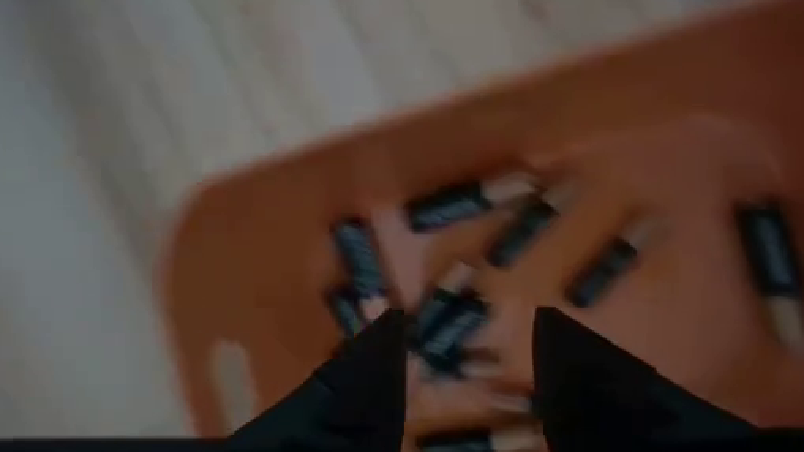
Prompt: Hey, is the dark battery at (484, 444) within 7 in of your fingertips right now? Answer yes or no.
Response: Yes.

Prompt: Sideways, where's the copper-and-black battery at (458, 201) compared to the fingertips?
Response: Right by 0.3 in.

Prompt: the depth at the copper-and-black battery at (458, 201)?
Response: 7.2 in.

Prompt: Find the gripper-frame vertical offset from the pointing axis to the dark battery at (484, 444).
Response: Down by 3.4 in.

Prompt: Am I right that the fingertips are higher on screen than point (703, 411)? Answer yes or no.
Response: Yes.

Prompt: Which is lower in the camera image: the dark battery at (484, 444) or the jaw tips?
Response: The dark battery at (484, 444).

